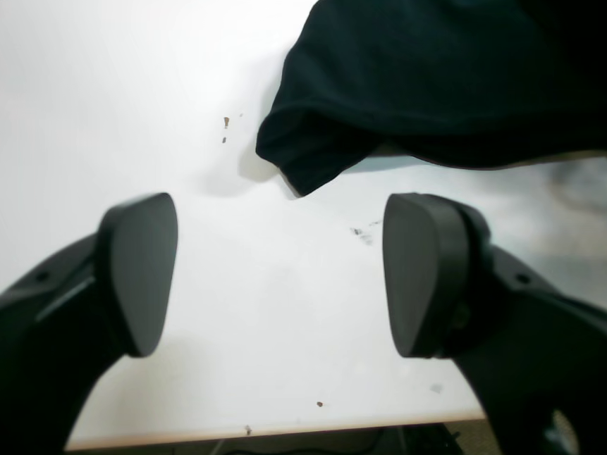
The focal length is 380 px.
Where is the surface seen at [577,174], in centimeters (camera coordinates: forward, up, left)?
(22.4, 3.0, -15.5)

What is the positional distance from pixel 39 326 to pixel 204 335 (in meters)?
0.14

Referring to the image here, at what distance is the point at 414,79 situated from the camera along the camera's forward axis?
0.731ft

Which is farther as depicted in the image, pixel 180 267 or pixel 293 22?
pixel 293 22

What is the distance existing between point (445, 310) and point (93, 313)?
0.238ft

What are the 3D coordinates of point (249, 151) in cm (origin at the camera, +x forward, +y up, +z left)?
(25.1, 4.9, 3.5)

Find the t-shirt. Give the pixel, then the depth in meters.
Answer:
(466,75), 0.227 meters

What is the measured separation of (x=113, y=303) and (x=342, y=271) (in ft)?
0.47

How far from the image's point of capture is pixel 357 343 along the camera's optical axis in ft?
0.62

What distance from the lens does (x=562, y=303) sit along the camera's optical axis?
6.5 cm

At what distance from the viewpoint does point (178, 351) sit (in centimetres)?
19.6

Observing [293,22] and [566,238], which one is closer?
[566,238]

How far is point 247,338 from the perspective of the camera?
196mm

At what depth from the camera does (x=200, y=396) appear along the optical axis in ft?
0.61

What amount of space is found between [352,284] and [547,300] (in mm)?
141

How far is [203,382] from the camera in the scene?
7.38 inches

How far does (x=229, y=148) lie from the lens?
0.25 metres

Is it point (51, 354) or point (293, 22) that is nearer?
point (51, 354)
